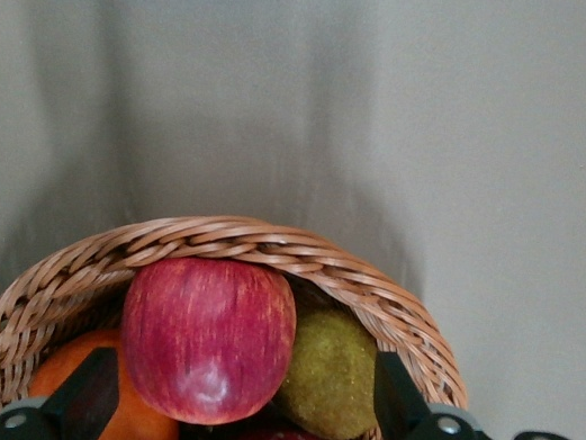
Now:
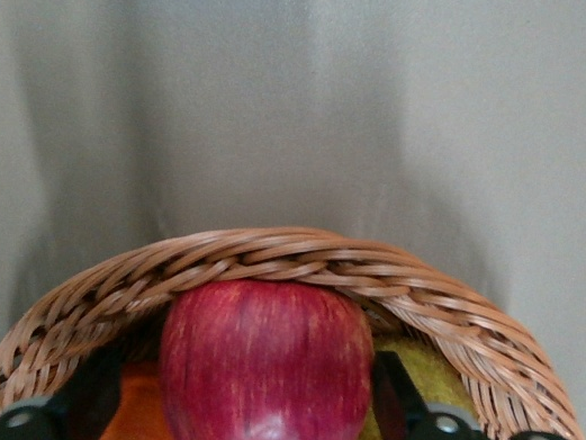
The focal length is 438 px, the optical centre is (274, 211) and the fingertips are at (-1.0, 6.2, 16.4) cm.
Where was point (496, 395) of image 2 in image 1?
[401, 354]
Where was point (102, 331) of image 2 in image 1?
[76, 300]
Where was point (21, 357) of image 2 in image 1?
[7, 321]
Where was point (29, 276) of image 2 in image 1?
[10, 256]
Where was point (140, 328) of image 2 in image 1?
[108, 299]
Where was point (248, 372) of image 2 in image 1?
[188, 328]
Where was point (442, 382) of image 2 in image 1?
[355, 342]
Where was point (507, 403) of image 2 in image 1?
[408, 360]
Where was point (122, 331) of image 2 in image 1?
[92, 301]
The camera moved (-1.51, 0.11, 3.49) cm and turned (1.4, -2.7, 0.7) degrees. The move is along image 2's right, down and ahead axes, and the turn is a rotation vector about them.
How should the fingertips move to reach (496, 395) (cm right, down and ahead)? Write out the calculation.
Match in image 1: (401, 354)
Lens distortion: small
With the camera's turn undone = (401, 354) rotated by (-1.4, 2.7, -0.7) degrees = (427, 366)
Shift in x = 427 - 496 = -69 px
Pixels from centre = 427 - 274 = 153 px
Depth = (focal length * move right - pixels from centre * move ahead) / shift = (438 * (-1.51) - 153 * 3.49) / (-69) = (-661.38 - 533.97) / (-69) = -1195.35 / (-69) = 17.3 cm
Right of the camera = (x - centre x) * depth / focal length = (496 - 274) * 17.3 / 438 = 8.8 cm
Down from the camera = (y - centre y) * depth / focal length = (395 - 211) * 17.3 / 438 = 7.3 cm
Offset = (right, down, depth) - fingertips = (8.8, 7.3, 17.3) - (-1.0, 6.2, 16.4) = (9.8, 1.1, 0.9) cm
If I closed now, would that point be between the fingertips? no
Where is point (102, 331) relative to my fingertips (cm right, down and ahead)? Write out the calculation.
Match in image 1: (76, 300)
Lens distortion: small
With the camera's turn undone = (76, 300) rotated by (-1.4, 2.7, -0.7) degrees = (101, 312)
Shift in y = 312 - 331 = -19 px
Pixels from centre = 312 - 211 = 101 px
Depth = (focal length * move down - pixels from centre * move ahead) / shift = (438 * 0.11 - 101 * 3.49) / (-19) = (48.18 - 352.49) / (-19) = -304.31 / (-19) = 16.0 cm
Right of the camera = (x - centre x) * depth / focal length = (102 - 274) * 16.0 / 438 = -6.3 cm
Down from the camera = (y - centre y) * depth / focal length = (331 - 211) * 16.0 / 438 = 4.4 cm
Offset = (right, down, depth) - fingertips = (-6.3, 4.4, 16.0) - (-1.0, 6.2, 16.4) = (-5.3, -1.8, -0.4) cm
If I closed now, would that point be between the fingertips? no
